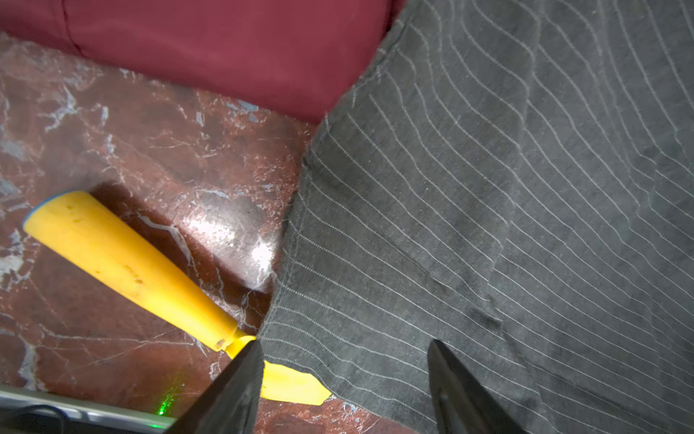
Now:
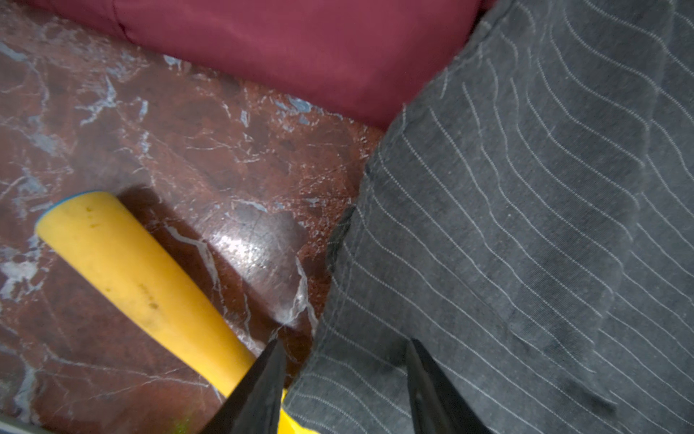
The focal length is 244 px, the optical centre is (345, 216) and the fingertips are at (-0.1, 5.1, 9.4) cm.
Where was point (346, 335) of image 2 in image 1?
[297, 290]
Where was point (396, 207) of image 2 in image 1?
[332, 189]
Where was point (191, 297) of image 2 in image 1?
[170, 272]
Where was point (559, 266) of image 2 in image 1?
[464, 226]
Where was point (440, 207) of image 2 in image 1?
[366, 188]
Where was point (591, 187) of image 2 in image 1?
[486, 164]
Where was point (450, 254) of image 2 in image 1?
[379, 222]
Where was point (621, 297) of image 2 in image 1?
[515, 245]
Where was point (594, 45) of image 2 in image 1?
[486, 50]
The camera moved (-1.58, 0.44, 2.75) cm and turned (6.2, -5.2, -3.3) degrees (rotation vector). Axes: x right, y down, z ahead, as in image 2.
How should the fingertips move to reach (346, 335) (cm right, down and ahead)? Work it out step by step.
Same point in image 1: (297, 290)
Lens distortion: small
Corrected for the turn = (297, 290) rotated by (-6.2, 5.2, 3.3) degrees = (313, 316)
Shift in x = 313 - 346 = -33 px
Pixels from centre = 313 - 345 = -32 px
Depth = (focal length * move right - pixels from centre * move ahead) / shift = (244 * (-1.58) - (-32) * 2.75) / (-33) = (-385.52 - (-88)) / (-33) = -297.52 / (-33) = 9.0 cm
Right of the camera ~ 0.0 cm
Down from the camera ~ 4.1 cm
Offset = (right, down, depth) - fingertips = (0.0, 4.1, 9.0) - (-0.1, 5.1, 9.4) = (0.1, -1.0, -0.4) cm
Would closing now pinch that exact spot? maybe
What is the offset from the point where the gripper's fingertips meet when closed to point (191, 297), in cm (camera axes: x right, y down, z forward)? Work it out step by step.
Same point in image 1: (170, 272)
Lens distortion: small, but non-square pixels can throw off triangulation
Depth ~ 10.4 cm
Right of the camera ~ -6.6 cm
Down from the camera ~ 3.2 cm
Offset = (right, down, depth) - fingertips = (-6.6, 3.2, 10.4) - (-0.1, 5.1, 9.4) = (-6.5, -1.9, 1.0) cm
Would closing now pinch that exact spot? no
